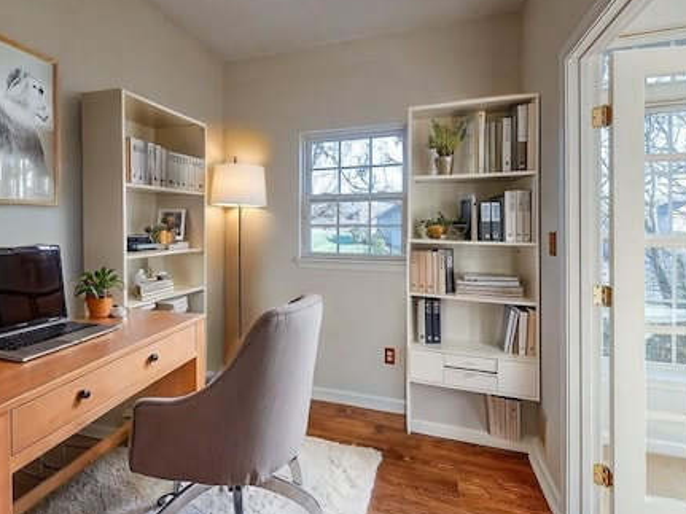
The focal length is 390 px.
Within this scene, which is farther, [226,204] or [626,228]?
[226,204]

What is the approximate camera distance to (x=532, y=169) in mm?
2149

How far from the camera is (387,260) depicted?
272 cm

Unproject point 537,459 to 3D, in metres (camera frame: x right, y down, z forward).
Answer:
(0.97, 1.01, 2.22)

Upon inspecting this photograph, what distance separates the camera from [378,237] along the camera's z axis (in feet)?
9.18

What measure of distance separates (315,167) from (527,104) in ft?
4.56

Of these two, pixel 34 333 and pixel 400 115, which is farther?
pixel 400 115

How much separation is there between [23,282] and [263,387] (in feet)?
3.43

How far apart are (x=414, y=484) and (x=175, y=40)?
2910 millimetres

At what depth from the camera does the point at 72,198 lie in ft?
5.83

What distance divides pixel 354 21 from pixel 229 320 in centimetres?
231

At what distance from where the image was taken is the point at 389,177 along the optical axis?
108 inches

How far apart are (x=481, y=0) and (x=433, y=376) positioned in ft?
7.20

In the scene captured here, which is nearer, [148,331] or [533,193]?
[148,331]

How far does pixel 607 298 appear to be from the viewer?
1.71 metres

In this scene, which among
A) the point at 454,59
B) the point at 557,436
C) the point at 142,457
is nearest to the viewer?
the point at 142,457

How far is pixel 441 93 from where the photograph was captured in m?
2.56

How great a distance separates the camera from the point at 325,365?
287cm

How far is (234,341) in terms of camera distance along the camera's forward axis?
3056mm

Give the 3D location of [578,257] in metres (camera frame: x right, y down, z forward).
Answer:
(0.94, -0.01, 1.73)

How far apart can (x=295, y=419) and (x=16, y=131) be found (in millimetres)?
1629

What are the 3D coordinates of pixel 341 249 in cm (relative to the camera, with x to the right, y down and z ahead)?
(-3, -7, 286)

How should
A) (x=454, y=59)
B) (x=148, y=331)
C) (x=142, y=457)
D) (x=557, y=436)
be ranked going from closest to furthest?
(x=142, y=457)
(x=148, y=331)
(x=557, y=436)
(x=454, y=59)
